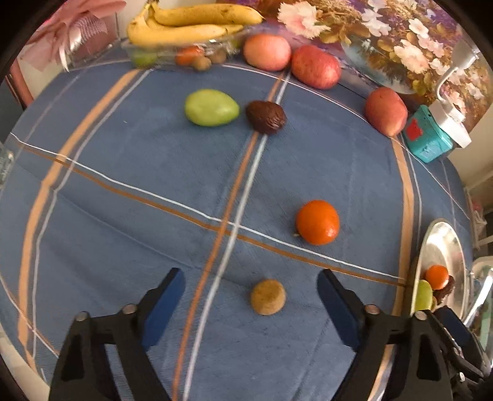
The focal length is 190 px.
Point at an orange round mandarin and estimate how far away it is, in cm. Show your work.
Location: (317, 222)
Endpoints: (317, 199), (317, 245)
Span in the image = 245 - 199 = 46 px
Actual span: about 3.5 cm
Distance = focal length * actual span / span in the image = 190 * 3.5 / 46 = 14.5 cm
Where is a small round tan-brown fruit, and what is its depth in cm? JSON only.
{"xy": [267, 297], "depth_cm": 11.9}
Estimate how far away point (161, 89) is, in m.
0.181
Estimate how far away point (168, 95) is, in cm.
17.9
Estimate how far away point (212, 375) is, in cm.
10.8
